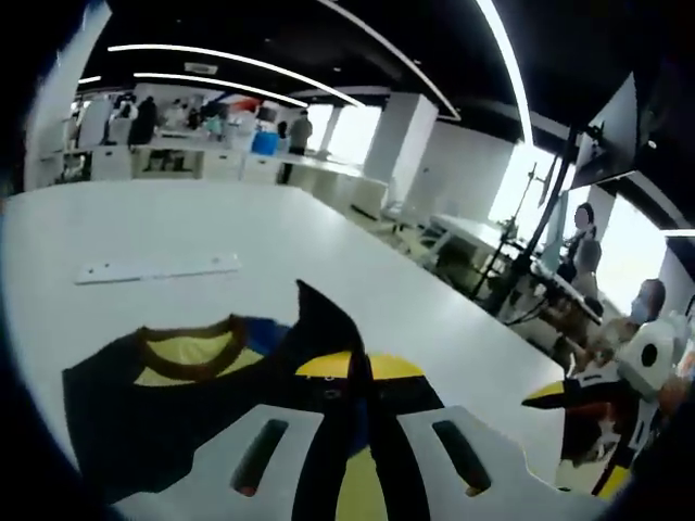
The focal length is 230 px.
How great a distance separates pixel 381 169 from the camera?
4123 mm

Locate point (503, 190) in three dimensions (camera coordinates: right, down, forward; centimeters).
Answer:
(272.3, -122.3, 357.0)

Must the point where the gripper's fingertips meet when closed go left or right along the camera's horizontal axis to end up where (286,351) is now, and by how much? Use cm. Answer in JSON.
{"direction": "left", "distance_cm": 7.4}

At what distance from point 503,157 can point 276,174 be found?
396.5 centimetres

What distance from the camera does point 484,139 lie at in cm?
362.8

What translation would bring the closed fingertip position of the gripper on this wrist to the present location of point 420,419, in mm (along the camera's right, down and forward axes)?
(22, 1, -67)

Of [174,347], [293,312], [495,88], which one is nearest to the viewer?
[174,347]

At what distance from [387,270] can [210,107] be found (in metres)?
6.08

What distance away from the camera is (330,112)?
5238 millimetres

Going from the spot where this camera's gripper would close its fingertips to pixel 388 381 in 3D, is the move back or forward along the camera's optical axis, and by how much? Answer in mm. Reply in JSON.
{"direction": "back", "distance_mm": 40}

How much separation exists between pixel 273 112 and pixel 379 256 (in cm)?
512.5

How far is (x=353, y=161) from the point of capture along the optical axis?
509.7 cm

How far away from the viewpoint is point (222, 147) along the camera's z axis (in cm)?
182.4

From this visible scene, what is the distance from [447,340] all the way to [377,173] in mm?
4210

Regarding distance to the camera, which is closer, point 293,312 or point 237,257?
point 293,312

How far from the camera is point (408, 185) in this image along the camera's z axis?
4.45 m

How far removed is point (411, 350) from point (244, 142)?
7.570ft

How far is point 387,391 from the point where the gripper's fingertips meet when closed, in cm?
5.0

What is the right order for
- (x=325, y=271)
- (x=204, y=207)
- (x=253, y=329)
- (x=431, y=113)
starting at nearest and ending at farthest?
(x=253, y=329) < (x=325, y=271) < (x=204, y=207) < (x=431, y=113)

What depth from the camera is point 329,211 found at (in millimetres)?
822

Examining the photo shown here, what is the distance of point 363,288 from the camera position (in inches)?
16.36

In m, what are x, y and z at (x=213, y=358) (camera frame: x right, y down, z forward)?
(-0.142, 0.101, 0.178)

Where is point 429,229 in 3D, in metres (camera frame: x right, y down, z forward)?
(0.769, -0.283, 2.377)

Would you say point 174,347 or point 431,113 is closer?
point 174,347

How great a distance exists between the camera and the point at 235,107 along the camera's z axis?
4253 mm

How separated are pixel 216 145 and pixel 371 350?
2.53 metres

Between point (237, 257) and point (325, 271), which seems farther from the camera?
point (325, 271)
